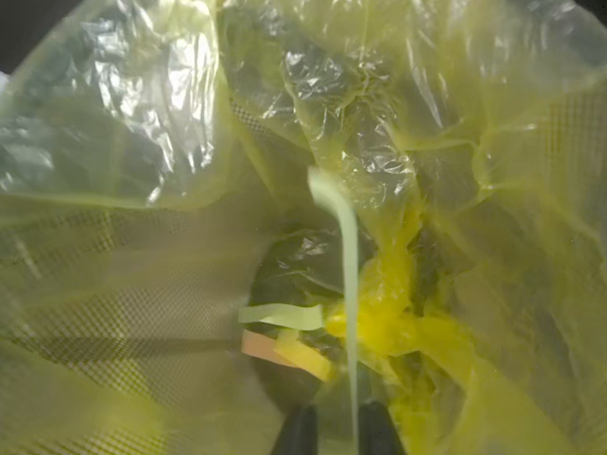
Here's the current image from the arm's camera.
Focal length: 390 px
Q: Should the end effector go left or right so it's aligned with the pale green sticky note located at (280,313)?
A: Left, that's it.
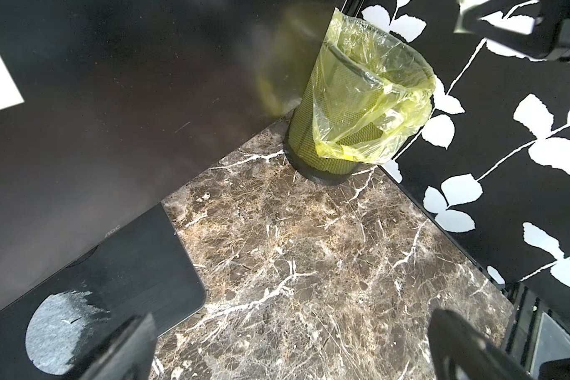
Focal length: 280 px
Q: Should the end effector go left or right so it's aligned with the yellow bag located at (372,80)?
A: Right, that's it.
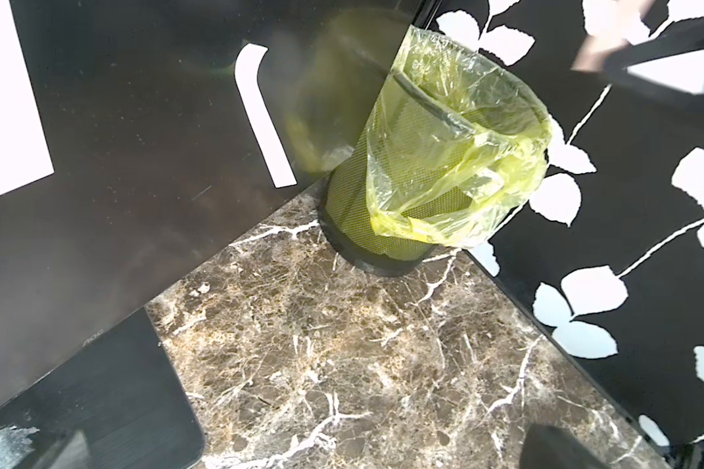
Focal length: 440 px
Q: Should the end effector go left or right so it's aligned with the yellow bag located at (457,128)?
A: Right, that's it.
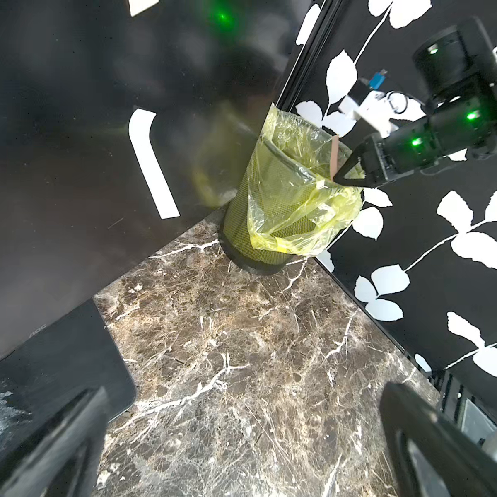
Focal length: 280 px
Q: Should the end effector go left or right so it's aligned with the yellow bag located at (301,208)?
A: Right, that's it.
